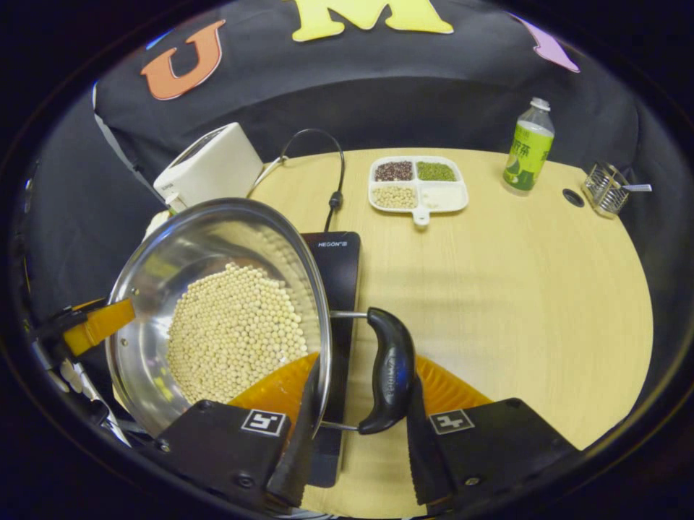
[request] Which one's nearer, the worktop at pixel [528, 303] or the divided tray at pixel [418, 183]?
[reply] the worktop
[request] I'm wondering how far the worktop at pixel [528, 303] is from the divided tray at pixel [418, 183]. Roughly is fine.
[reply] 260 mm
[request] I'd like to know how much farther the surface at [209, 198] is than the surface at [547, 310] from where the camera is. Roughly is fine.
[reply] 138 mm
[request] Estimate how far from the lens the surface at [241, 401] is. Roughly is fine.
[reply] 76 mm
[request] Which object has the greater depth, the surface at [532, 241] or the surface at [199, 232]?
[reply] the surface at [532, 241]
